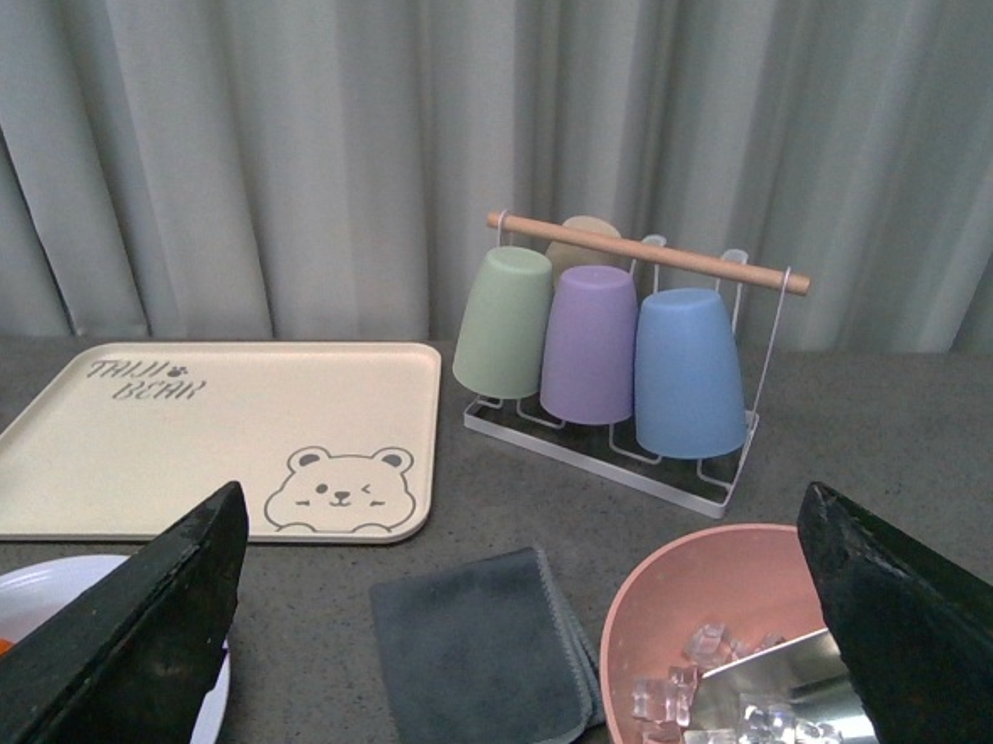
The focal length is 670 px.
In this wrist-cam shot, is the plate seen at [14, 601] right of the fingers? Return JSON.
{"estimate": false}
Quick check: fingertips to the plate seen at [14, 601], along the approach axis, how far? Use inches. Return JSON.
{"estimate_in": 8.0}
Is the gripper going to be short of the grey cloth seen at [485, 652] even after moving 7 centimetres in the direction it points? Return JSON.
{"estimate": true}
